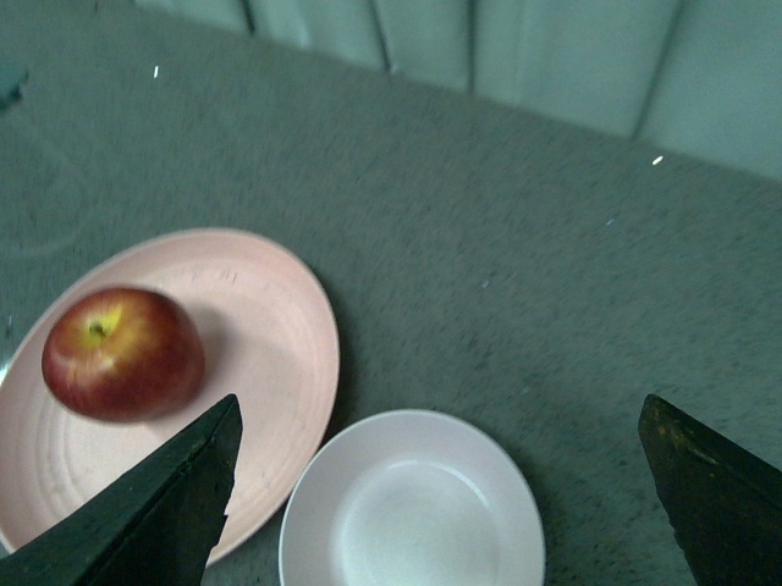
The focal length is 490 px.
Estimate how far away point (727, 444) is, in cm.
8.3
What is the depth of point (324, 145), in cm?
46.9
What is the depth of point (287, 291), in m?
0.351
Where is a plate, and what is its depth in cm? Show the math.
Pixel: (411, 499)
Opposite edges: (290, 498), (533, 498)
Apparent span = 533 - 290 = 243 px
Real span: about 12.5 cm
Depth = focal length * real span / apparent span = 490 * 12.5 / 243 = 25.2 cm
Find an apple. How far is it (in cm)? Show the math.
Pixel: (124, 360)
Opposite edges: (123, 287), (123, 421)
Apparent span = 421 - 287 = 134 px
Real span: about 7.9 cm
Depth = focal length * real span / apparent span = 490 * 7.9 / 134 = 28.9 cm
